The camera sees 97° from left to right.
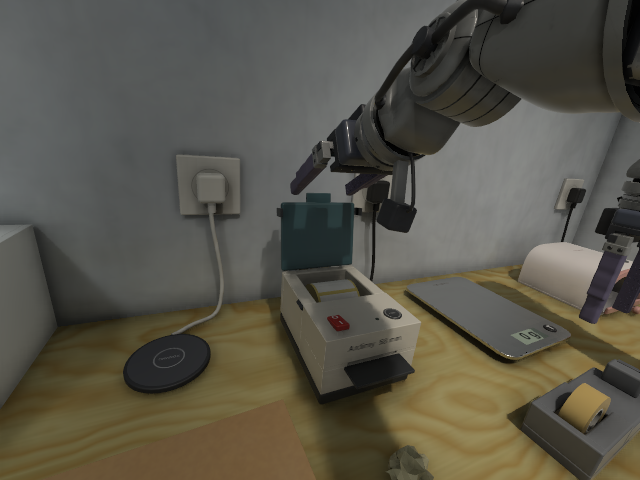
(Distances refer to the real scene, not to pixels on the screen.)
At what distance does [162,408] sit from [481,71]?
38.6cm

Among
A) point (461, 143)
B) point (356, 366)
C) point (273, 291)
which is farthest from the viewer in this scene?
point (461, 143)

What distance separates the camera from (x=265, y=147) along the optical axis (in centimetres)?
42.7

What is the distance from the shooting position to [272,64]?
1.294 ft

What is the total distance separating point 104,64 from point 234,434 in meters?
0.413

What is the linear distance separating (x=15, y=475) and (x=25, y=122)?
0.344m

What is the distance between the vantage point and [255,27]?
1.223 feet

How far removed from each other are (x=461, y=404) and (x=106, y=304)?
0.492 metres

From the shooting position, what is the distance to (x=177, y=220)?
1.351 feet

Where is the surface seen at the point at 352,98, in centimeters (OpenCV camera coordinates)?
(5.2, -22.8, 45.5)

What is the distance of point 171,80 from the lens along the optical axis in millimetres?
356

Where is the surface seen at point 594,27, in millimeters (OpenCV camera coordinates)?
(95, -73, 97)

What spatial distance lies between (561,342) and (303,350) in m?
0.429

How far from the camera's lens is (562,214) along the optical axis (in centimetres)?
80.2

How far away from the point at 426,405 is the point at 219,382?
0.784 ft

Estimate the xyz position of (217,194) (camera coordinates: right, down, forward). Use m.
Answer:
(-0.142, -0.063, 0.390)

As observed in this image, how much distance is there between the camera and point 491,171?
0.634 meters

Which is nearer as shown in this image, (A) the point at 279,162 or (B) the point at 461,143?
(A) the point at 279,162

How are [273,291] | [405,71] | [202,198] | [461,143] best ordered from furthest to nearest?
[461,143] → [273,291] → [202,198] → [405,71]

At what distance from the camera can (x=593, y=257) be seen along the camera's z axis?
59.8 centimetres

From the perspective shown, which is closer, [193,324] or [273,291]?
[193,324]

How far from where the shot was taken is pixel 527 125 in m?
0.631

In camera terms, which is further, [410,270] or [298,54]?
[410,270]
